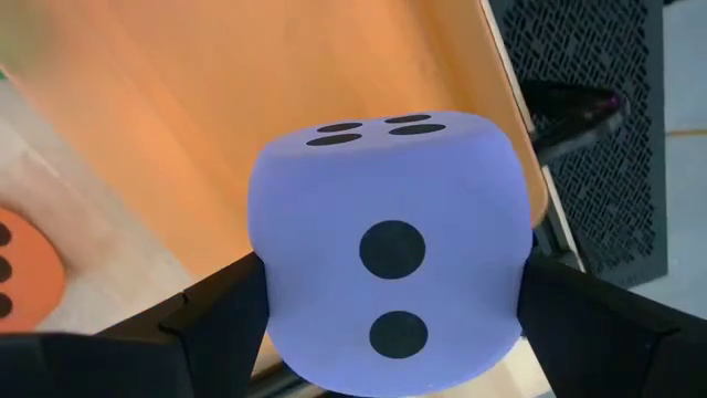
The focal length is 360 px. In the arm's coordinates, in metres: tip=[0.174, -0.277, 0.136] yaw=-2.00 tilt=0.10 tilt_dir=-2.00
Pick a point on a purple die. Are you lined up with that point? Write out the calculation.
Purple die: pixel (387, 248)
Where the gripper would land: (390, 262)
Gap right in the picture ≈ -0.005 m
Gap up in the picture ≈ 0.012 m
Picture right, in the arm's axes = (cos(yaw), sin(yaw)) = (cos(-2.00), sin(-2.00)) = (-0.416, -0.909)
Picture up, in the arm's axes = (-sin(yaw), cos(yaw)) = (0.909, -0.416)
Move = gap right · picture right + gap up · picture up = -0.005 · (-0.416, -0.909) + 0.012 · (0.909, -0.416) = (0.013, 0.000) m
Goal = tip + move = (0.174, -0.277) + (0.013, 0.000) = (0.187, -0.277) m
Length of the move = √(0.013² + 0.000²) = 0.013 m
Lined up (within 0.02 m)? 0.013 < 0.02, so yes
